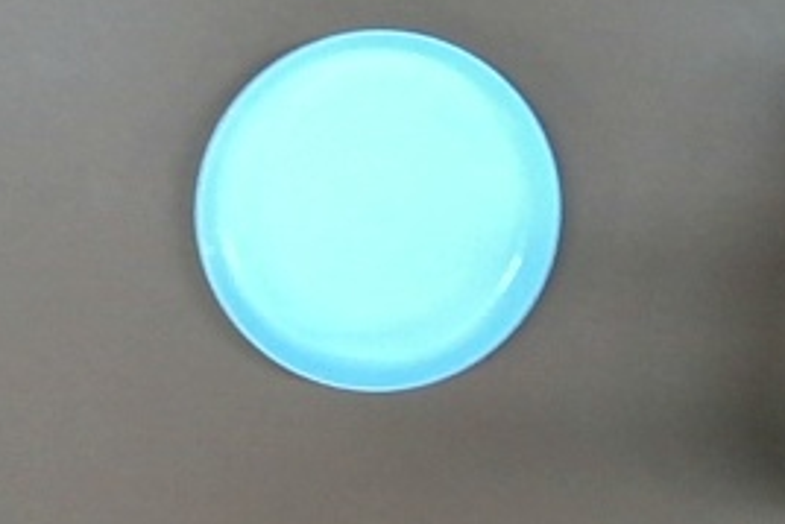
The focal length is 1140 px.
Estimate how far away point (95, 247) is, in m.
0.61
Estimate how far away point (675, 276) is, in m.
0.60
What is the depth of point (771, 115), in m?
0.59
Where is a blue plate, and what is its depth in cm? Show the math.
Pixel: (376, 177)
Opposite edges: (197, 210), (560, 210)
Apparent size = 560 − 197 = 363 px
Real size ≈ 18.7 cm
Depth = focal length × real size ÷ apparent size = 1140 × 18.7 ÷ 363 = 58.7 cm
